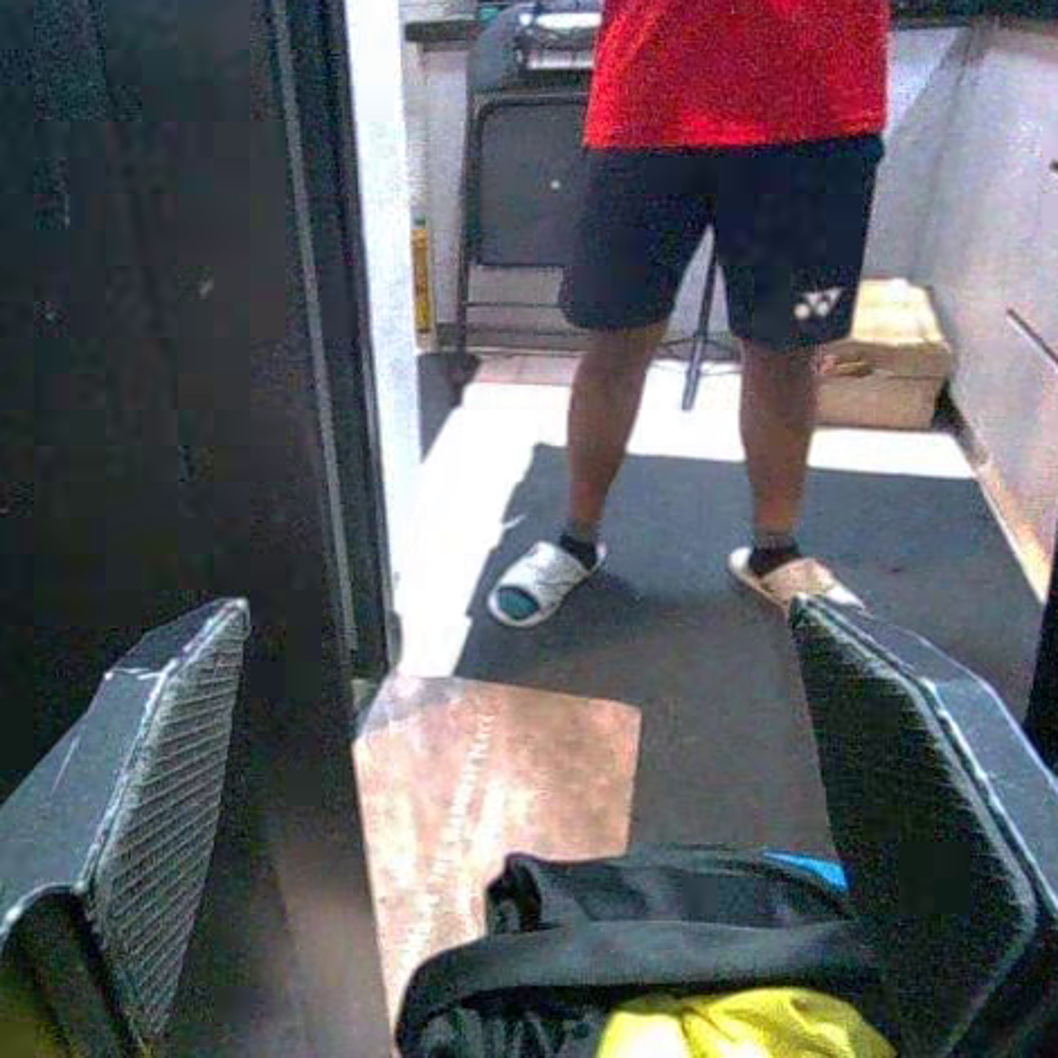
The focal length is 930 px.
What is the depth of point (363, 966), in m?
0.530
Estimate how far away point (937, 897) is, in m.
0.078
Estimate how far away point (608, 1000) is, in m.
0.358
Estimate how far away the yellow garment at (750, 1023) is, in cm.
32.9
